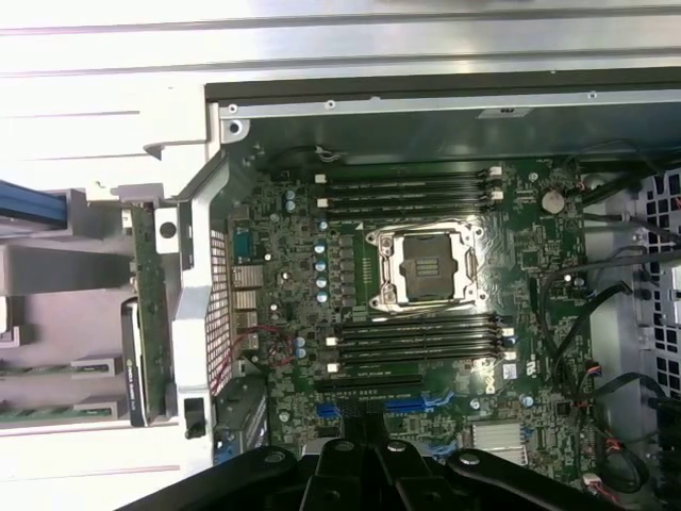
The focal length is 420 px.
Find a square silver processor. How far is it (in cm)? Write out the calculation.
Pixel: (429, 260)
Endpoints: (380, 270), (477, 262)
Size in pixels = sqrt((477 - 380)**2 + (270 - 262)**2) = 97 px
Actual size ~ 8.4 cm
Distance from the camera = focal length * actual size / size in pixels = 420 * 8.4 / 97 = 36.4 cm
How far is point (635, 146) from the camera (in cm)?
33.1
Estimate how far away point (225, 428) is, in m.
0.25
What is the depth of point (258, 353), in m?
0.35
